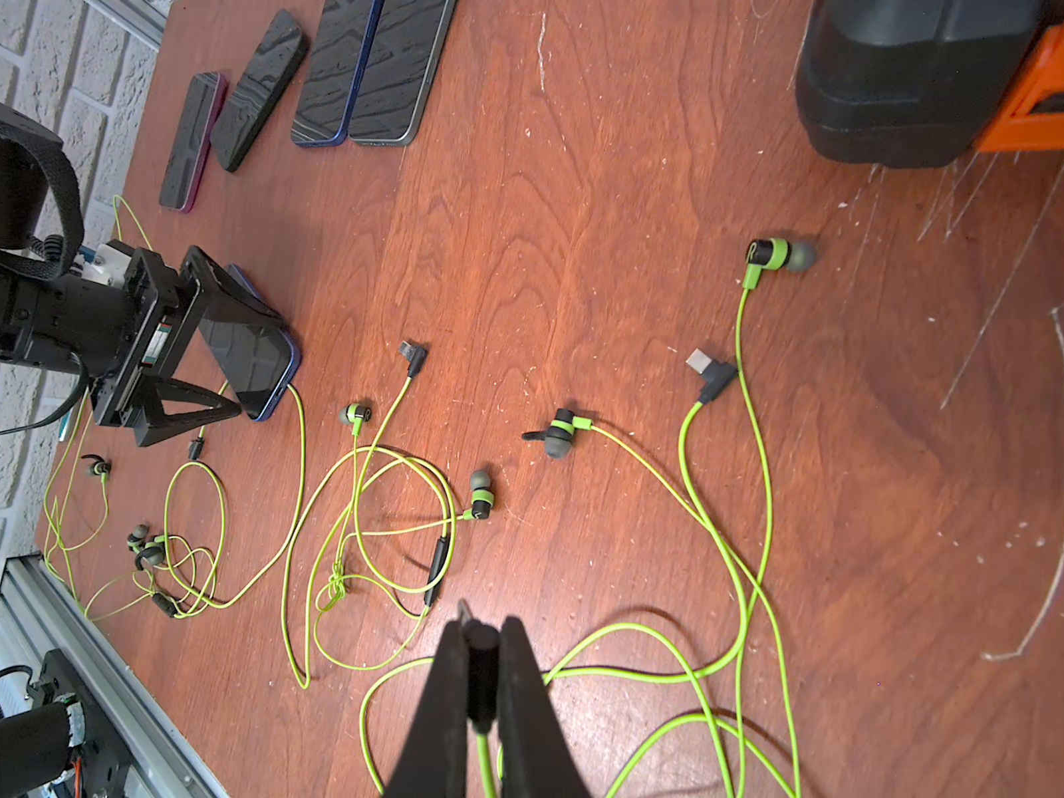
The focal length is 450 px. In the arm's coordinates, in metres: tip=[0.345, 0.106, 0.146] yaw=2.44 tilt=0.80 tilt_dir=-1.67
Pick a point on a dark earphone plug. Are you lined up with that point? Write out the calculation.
Dark earphone plug: at (482, 664)
Spot straight below the gripper: (488, 647)
Offset right in the image ≈ 0.007 m
Offset up in the image ≈ 0.002 m
Image right, in the arm's axes = (cos(yaw), sin(yaw)) = (cos(2.44), sin(2.44)) = (-0.764, 0.645)
Image up, in the arm's axes = (-sin(yaw), cos(yaw)) = (-0.645, -0.764)
Move = offset right × image right + offset up × image up = 0.007 × (-0.764, 0.645) + 0.002 × (-0.645, -0.764) = (-0.007, 0.003) m
Goal = tip + move = (0.345, 0.106) + (-0.007, 0.003) = (0.338, 0.109) m
Distance to move = √((-0.007)² + 0.003²) = 0.008 m
Lined up (within 0.02 m)? 0.008 < 0.02, so yes
